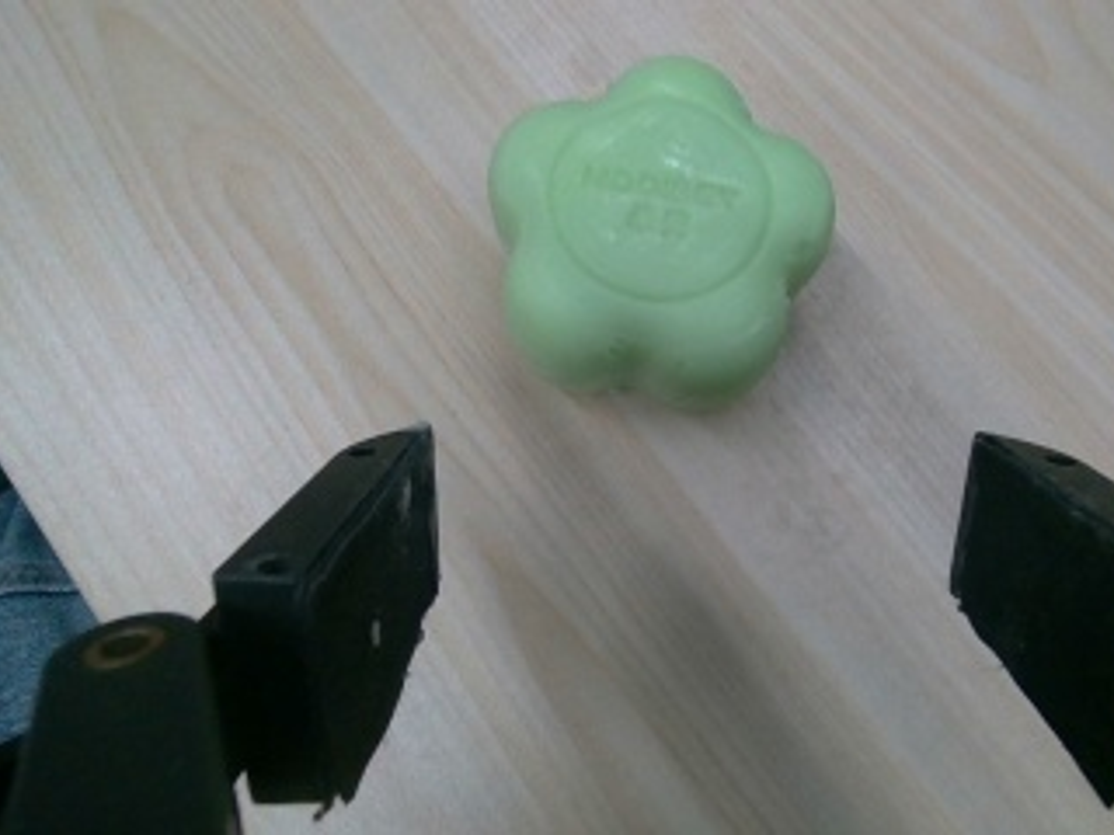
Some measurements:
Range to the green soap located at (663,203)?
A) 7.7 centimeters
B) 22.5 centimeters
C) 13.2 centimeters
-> C
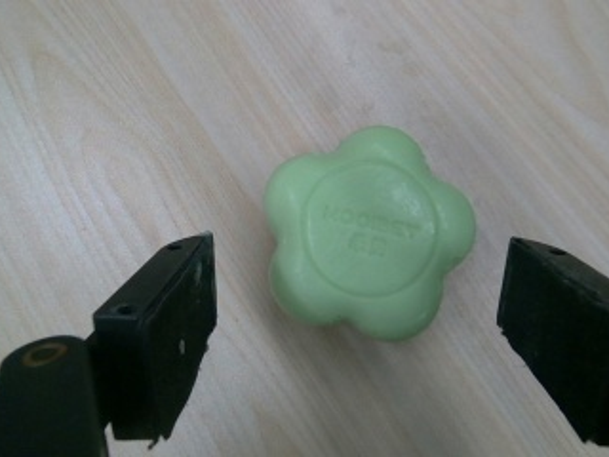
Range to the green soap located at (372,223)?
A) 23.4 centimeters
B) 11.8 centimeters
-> B
